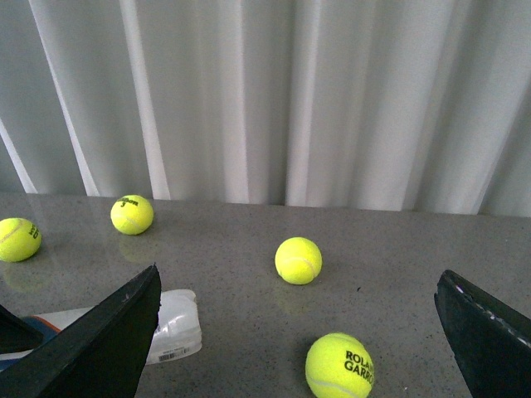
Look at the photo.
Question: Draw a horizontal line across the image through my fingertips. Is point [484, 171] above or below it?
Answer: Above.

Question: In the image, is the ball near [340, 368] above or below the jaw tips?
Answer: Below.

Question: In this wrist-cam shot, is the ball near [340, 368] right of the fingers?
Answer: Yes.

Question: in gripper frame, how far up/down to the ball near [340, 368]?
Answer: Down: 0.215 m.

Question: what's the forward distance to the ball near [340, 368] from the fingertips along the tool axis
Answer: 0.111 m.

